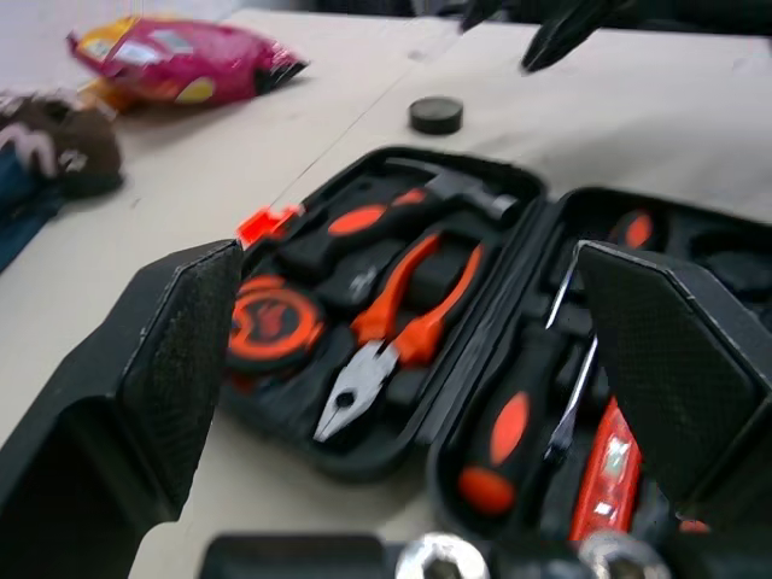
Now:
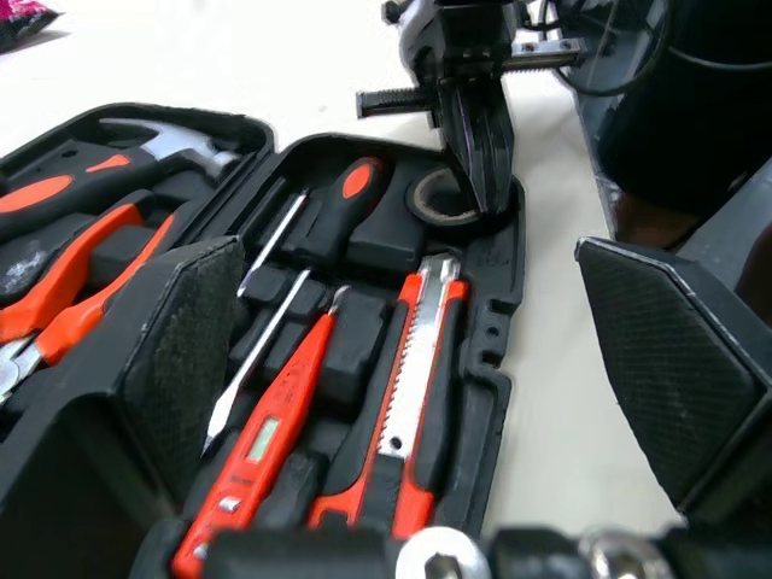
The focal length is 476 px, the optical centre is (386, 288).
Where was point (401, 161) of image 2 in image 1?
[673, 214]
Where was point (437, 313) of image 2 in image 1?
hidden
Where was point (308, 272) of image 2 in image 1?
hidden
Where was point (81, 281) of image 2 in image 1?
[401, 297]
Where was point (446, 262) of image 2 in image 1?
hidden
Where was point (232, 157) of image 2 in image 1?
[511, 202]
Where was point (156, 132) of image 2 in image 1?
[434, 174]
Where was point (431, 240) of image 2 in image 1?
hidden
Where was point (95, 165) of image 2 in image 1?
[397, 200]
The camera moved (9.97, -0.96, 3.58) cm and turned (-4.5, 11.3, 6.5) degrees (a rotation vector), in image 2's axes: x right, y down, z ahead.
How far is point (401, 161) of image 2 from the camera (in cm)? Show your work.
In image 1: (673, 214)
Lens distortion: small
With the camera's turn undone = (673, 214) rotated by (4.5, -11.3, -6.5) degrees = (550, 159)
Disparity in x = 550 - 401 = 149 px
Pixels from centre = 550 - 386 = 164 px
Depth = (focal length * move right - pixels from centre * move ahead) / disparity = (476 * 9.97 - 164 * 3.58) / 149 = (4745.72 - 587.12) / 149 = 4158.6 / 149 = 27.9 cm
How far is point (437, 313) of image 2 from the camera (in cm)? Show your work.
In image 1: hidden, so can't triangulate
Depth: about 20.3 cm
